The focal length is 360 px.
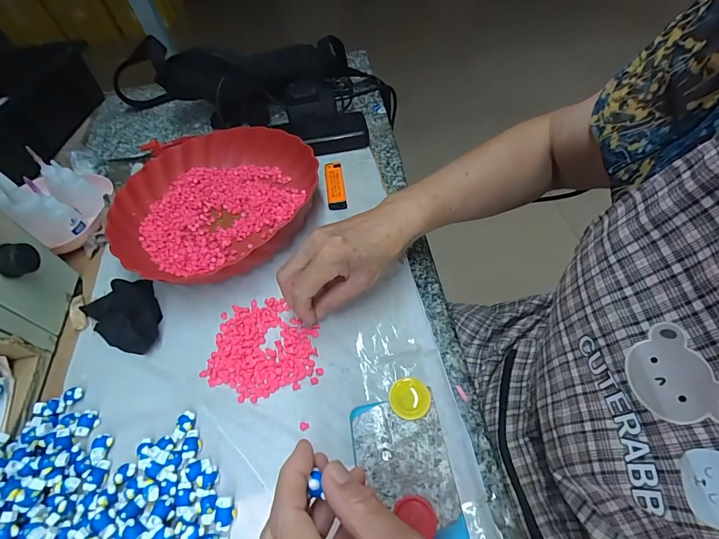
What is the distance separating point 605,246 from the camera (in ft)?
0.775

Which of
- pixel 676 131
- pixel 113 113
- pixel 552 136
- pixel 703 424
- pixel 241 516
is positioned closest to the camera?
pixel 703 424

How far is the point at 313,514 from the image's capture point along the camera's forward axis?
197 millimetres

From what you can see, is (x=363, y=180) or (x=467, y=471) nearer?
(x=467, y=471)

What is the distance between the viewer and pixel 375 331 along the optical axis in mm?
350

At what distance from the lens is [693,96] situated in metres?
0.208

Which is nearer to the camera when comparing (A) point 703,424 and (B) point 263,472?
(A) point 703,424

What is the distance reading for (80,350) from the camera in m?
0.371

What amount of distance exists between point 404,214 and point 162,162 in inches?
14.09

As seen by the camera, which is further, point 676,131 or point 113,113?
point 113,113

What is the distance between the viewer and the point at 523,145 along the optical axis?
0.372m

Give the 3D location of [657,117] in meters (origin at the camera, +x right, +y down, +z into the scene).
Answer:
(0.200, -0.102, 0.241)

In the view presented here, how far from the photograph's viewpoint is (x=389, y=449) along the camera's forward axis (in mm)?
239

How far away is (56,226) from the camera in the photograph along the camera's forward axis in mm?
441

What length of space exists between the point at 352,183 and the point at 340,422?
302mm

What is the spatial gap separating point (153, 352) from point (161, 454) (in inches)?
4.33

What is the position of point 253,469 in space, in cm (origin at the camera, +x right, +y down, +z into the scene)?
(-8.5, 16.0, 28.7)

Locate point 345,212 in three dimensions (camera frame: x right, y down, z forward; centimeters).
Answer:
(-1.7, -7.2, 45.3)

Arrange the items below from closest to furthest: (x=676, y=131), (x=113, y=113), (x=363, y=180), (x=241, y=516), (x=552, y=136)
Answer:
(x=676, y=131) < (x=241, y=516) < (x=552, y=136) < (x=363, y=180) < (x=113, y=113)

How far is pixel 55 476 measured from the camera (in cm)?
28.4

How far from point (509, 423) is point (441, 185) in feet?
0.782

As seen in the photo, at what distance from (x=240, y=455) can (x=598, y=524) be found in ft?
0.852

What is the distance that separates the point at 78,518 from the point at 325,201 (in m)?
0.380
